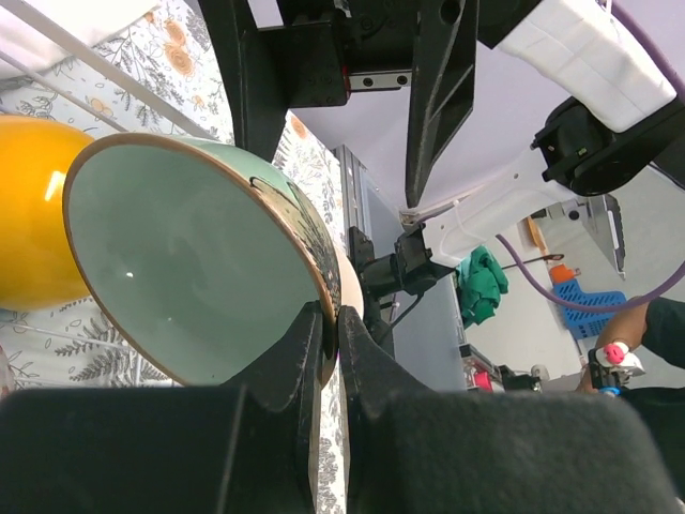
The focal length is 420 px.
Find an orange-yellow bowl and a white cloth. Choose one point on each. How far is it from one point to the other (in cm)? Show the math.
Orange-yellow bowl: at (39, 149), depth ≈ 20.6 cm
White cloth: at (91, 20), depth ≈ 37.5 cm
Gap across the image ≈ 17.7 cm
Depth gap = 37.5 − 20.6 = 16.9 cm
Distance = √(gap across the image² + depth gap²) = √(17.7² + 16.9²) = 24.5 cm
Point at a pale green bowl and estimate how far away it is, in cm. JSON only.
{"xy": [200, 251], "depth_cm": 17.6}
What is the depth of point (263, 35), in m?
0.224
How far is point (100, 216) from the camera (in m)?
0.155
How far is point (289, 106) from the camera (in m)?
0.261
